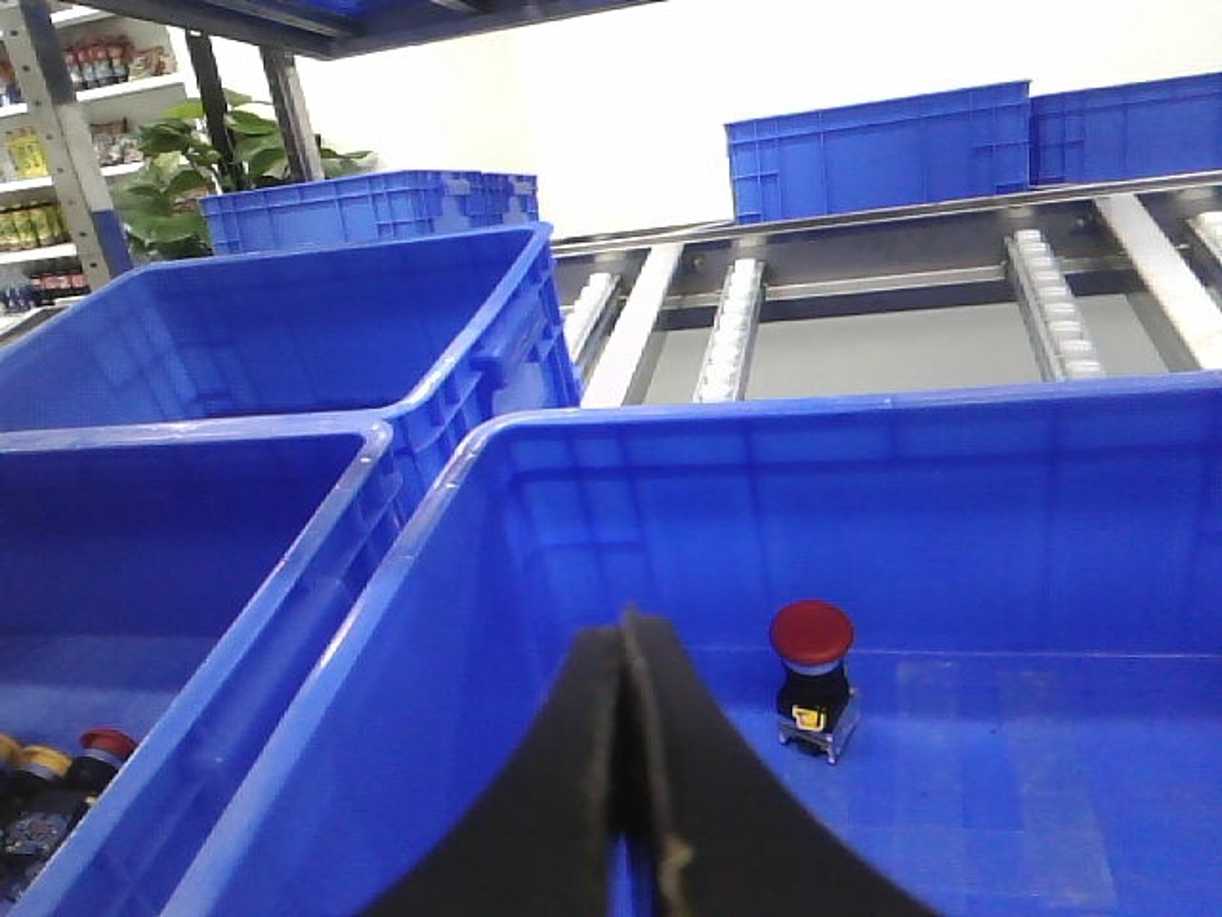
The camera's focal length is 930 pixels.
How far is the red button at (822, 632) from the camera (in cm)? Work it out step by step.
True size ≈ 3.7 cm
Edge pixels: (770, 632), (852, 632)
Apparent size = 852 - 770 = 82 px
Distance = focal length · true size / apparent size = 930 · 3.7 / 82 = 42.0 cm
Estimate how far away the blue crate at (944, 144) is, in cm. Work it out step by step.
True size ≈ 40.0 cm
Edge pixels: (732, 173), (1028, 135)
Apparent size = √((1028 - 732)² + (173 - 135)²) = 298 px
Distance = focal length · true size / apparent size = 930 · 40.0 / 298 = 124.8 cm
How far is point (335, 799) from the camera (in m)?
0.335
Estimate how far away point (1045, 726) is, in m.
0.454
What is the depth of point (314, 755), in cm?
32.6
